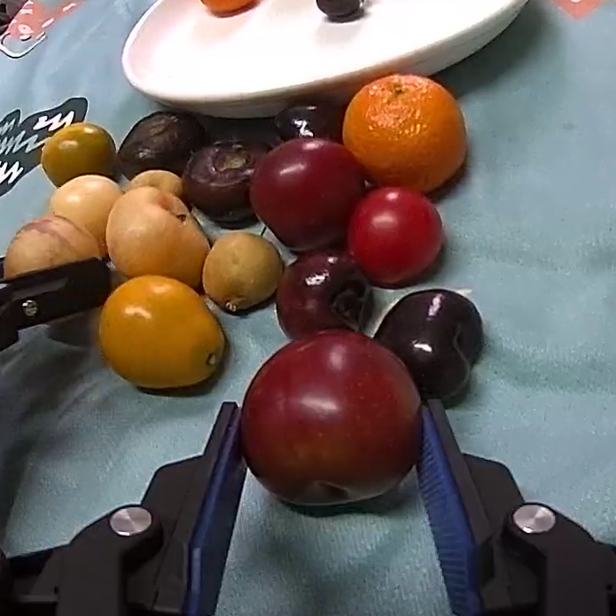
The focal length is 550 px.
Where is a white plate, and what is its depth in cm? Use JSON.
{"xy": [251, 62], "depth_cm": 29.7}
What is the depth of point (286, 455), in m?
0.106
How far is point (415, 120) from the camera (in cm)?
18.3
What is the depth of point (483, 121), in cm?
22.2
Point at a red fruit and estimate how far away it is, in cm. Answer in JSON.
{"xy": [330, 422], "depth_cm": 10.5}
